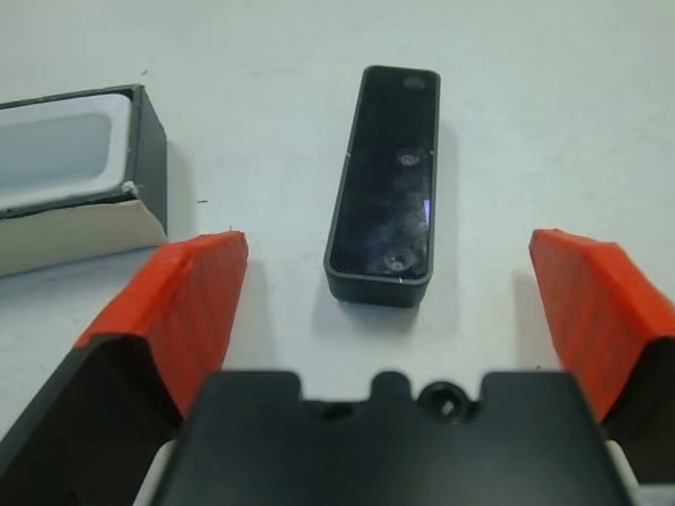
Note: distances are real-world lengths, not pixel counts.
Prompt: Straight-line distance, the point at (201, 181) to the point at (127, 47)? Answer in a sentence.
Response: The distance of the point at (201, 181) from the point at (127, 47) is about 0.091m.

Prompt: Quick one: depth of the point at (232, 261)? Answer in a sentence.
Response: The point at (232, 261) appears at a camera distance of 0.112m.

Prompt: From this vantage point, how far off is the point at (347, 386)? Answer in a sentence.
Response: The estimated depth of the point at (347, 386) from the camera is 0.098m.

